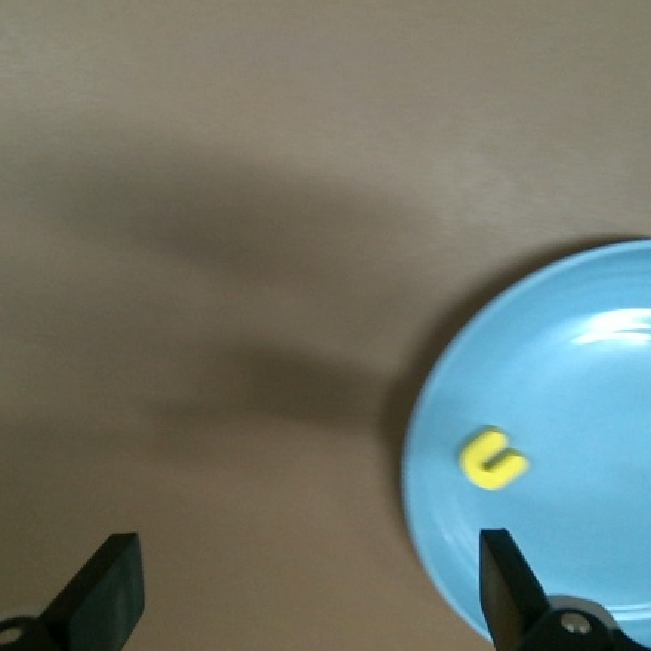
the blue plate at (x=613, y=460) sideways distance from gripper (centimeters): right 12.9
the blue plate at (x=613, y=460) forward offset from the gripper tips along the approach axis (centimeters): 8.7
